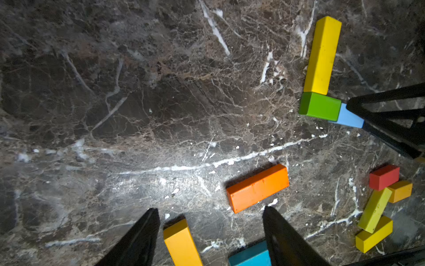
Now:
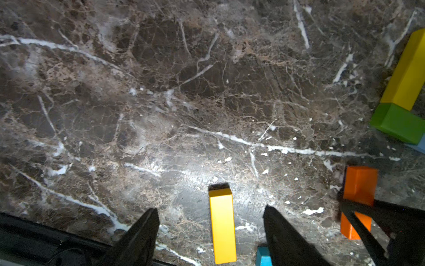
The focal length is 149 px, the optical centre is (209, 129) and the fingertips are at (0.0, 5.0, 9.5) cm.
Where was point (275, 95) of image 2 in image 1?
[208, 111]
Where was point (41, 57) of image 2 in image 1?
out of view
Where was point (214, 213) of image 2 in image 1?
[172, 252]
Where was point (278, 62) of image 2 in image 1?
[201, 76]
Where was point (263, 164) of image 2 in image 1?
[213, 182]
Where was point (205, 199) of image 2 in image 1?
[161, 240]
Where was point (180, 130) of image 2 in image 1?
[108, 181]
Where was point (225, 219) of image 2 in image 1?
[186, 252]
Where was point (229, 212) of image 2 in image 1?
[189, 243]
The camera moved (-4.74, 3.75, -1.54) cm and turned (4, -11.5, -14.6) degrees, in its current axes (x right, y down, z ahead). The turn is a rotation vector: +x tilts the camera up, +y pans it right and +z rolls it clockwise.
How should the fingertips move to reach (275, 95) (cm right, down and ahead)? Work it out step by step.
Same point in image 1: (208, 111)
Lens distortion: small
Corrected for the turn = (208, 111) rotated by (-4, 11.5, 14.6) degrees = (241, 125)
Disparity in x = 241 − 275 = -34 px
Pixels from centre = 241 − 209 = 32 px
Depth = (focal length × move right − pixels from centre × move ahead) ÷ disparity = (149 × (-4.74) − 32 × (-1.54)) ÷ (-34) = (-706.26 − (-49.28)) ÷ (-34) = -656.98 ÷ (-34) = 19.3 cm
Right of the camera ≈ 8.6 cm
Down from the camera ≈ -4.1 cm
Offset = (right, down, depth) − fingertips = (8.6, -4.1, 19.3) − (0.0, 5.0, 9.5) = (8.6, -9.1, 9.8) cm
Between the fingers? no
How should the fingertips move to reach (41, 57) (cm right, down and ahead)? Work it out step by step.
Same point in image 1: out of view, so can't triangulate
Estimated depth ≈ 16.9 cm
Right of the camera ≈ -19.1 cm
Down from the camera ≈ -7.6 cm
Offset = (right, down, depth) − fingertips = (-19.1, -7.6, 16.9) − (0.0, 5.0, 9.5) = (-19.1, -12.6, 7.4) cm
Between the fingers? no
